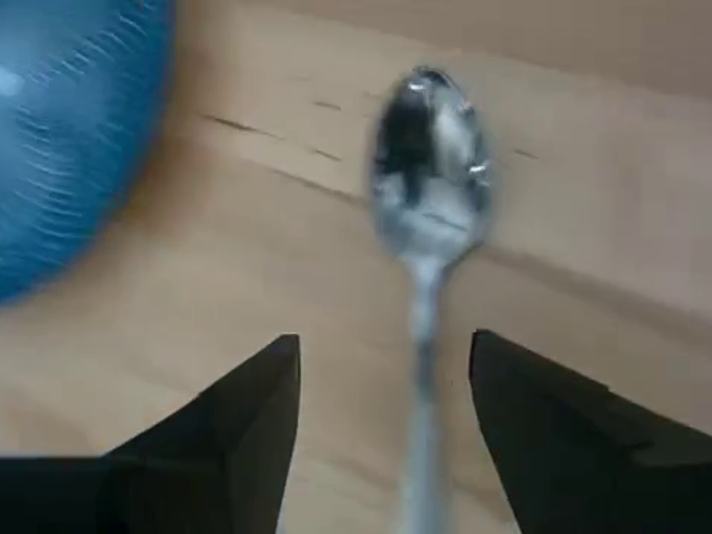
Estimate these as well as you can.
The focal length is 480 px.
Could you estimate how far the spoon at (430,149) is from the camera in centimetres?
16

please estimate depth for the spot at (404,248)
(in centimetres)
16

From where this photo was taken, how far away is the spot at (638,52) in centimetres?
15

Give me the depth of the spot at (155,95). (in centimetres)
18

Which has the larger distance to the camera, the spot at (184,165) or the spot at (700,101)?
spot at (184,165)

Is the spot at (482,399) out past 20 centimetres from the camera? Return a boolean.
false

